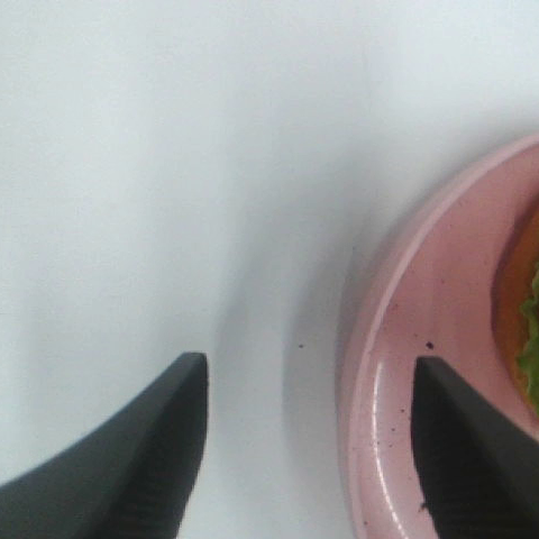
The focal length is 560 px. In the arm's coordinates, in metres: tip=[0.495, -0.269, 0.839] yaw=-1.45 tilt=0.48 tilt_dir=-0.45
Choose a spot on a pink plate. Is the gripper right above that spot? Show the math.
Pink plate: pixel (430, 292)
Going straight down, the gripper lands at: (252, 347)
Gap right in the picture: about 0.065 m
Gap up in the picture: about 0.018 m
Picture right, in the arm's axes = (cos(yaw), sin(yaw)) = (cos(-1.45), sin(-1.45)) = (0.121, -0.993)
Picture up, in the arm's axes = (-sin(yaw), cos(yaw)) = (0.993, 0.121)
Move = gap right * picture right + gap up * picture up = 0.065 * (0.121, -0.993) + 0.018 * (0.993, 0.121) = (0.026, -0.062) m
New position = tip + move = (0.495, -0.269) + (0.026, -0.062) = (0.521, -0.331) m
Length of the move = sqrt(0.026^2 + (-0.062)^2) = 0.067 m
Lined up (within 0.02 m)? 0.067 >= 0.02, so no
